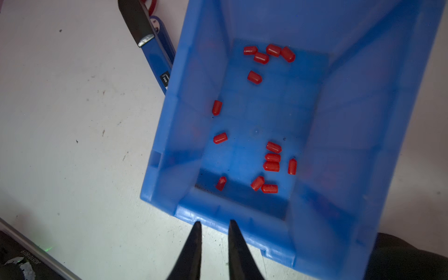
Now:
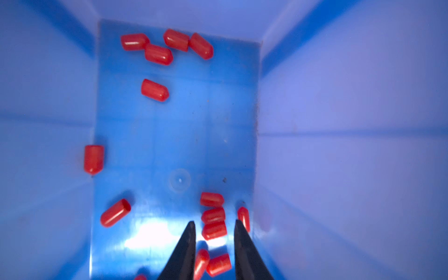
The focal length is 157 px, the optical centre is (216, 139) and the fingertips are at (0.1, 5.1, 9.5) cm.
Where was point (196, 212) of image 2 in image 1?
[262, 152]
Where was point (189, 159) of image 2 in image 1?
[264, 120]
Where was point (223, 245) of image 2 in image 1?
[275, 177]
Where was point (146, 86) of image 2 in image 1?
[251, 74]
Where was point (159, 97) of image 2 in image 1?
[256, 81]
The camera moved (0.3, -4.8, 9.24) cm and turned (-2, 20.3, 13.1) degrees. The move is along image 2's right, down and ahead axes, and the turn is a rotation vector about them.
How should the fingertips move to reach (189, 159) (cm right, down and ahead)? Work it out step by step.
In image 1: (264, 120)
Lens distortion: small, but non-square pixels can throw off triangulation
Depth by eye ≈ 12.4 cm
Right of the camera = (x − centre x) × depth / focal length = (189 − 216) × 12.4 / 157 = -2.1 cm
Down from the camera = (y − centre y) × depth / focal length = (159 − 139) × 12.4 / 157 = 1.6 cm
From the fingertips = (right, down, depth) − fingertips = (-2.1, 1.6, 12.4) − (0.1, 5.1, 9.5) = (-2.2, -3.5, 2.9) cm
Would the fingertips close on that exact spot? no
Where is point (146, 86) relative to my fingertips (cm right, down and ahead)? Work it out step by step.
In image 1: (251, 74)
Lens distortion: small
Without the rotation = (251, 74) rotated by (2, -20.3, -13.1) degrees = (179, 67)
Disparity in x = 179 − 146 = 33 px
Pixels from centre = 179 − 216 = -37 px
Depth = (focal length × move right − pixels from centre × move ahead) / disparity = (157 × 0.3 − (-37) × 9.24) / 33 = (47.1 − (-341.88)) / 33 = 388.98 / 33 = 11.8 cm
Right of the camera ≈ -5.3 cm
Down from the camera ≈ -3.7 cm
From the fingertips = (right, down, depth) − fingertips = (-5.3, -3.7, 11.8) − (0.1, 5.1, 9.5) = (-5.4, -8.8, 2.3) cm
Would the fingertips close on that exact spot? no
